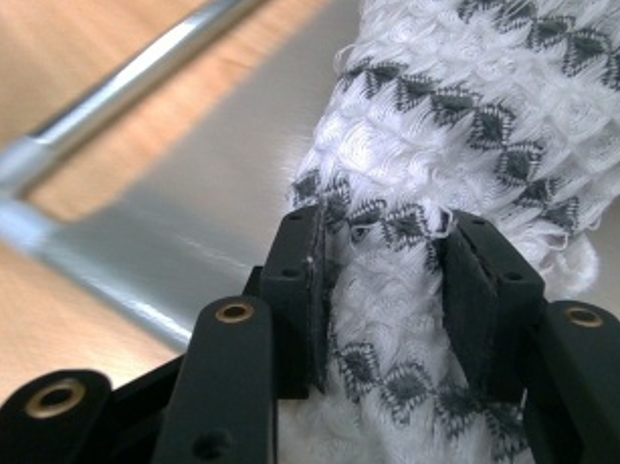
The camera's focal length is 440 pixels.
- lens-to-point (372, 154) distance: 3.8 in
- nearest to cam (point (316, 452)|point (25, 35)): Point (316, 452)
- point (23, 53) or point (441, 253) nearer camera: Point (441, 253)
